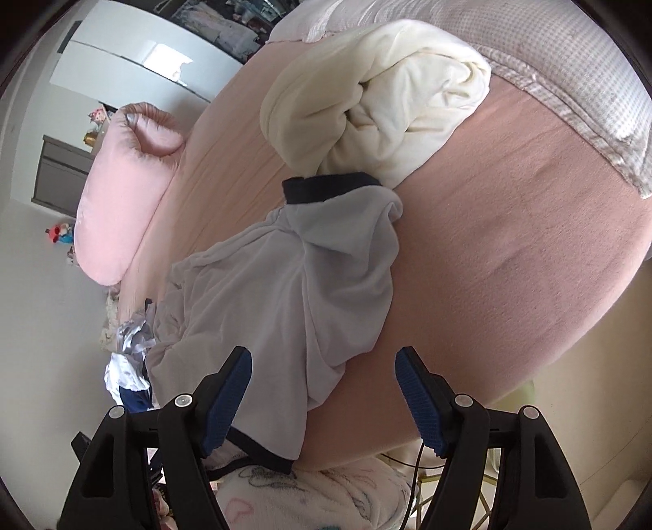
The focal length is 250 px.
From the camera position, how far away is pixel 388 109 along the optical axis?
4.75 inches

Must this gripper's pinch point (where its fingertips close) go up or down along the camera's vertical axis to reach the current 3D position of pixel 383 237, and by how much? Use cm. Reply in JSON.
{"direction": "up", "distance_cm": 6.2}

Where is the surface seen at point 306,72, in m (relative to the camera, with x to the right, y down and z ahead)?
(-0.012, -0.133, 0.117)

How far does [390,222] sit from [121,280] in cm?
149.2

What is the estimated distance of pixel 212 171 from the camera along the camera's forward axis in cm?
45.2

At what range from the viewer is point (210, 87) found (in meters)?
1.31

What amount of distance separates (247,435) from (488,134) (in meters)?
0.27

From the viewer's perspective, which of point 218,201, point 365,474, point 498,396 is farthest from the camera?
point 218,201

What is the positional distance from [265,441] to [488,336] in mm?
150

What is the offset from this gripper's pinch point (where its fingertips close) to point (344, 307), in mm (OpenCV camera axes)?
(9, -23, 9)

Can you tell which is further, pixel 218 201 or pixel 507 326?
pixel 218 201

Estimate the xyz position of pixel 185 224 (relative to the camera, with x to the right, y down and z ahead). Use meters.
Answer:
(-0.303, -0.127, 0.473)

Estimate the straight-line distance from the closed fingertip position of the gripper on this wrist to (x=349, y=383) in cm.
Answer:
3.7

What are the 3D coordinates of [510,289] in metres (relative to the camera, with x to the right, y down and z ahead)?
(0.094, 0.003, 0.103)

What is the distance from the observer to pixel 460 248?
0.12 meters

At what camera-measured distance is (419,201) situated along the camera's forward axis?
0.482 ft

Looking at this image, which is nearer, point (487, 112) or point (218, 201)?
point (487, 112)

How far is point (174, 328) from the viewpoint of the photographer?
33.9 cm

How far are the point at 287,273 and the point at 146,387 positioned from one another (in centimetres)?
46.5

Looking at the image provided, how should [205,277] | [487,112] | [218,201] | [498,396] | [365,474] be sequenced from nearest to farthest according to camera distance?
[498,396]
[487,112]
[365,474]
[205,277]
[218,201]

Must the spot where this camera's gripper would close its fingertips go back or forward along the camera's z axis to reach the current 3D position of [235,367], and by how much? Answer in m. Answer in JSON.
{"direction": "back", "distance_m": 0.036}

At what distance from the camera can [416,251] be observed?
5.58 inches

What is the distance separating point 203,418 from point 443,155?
191 millimetres

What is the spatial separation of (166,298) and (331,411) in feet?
1.02

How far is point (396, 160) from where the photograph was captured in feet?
0.48

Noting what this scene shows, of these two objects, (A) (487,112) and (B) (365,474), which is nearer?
(A) (487,112)

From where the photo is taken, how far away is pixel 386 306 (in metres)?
0.14
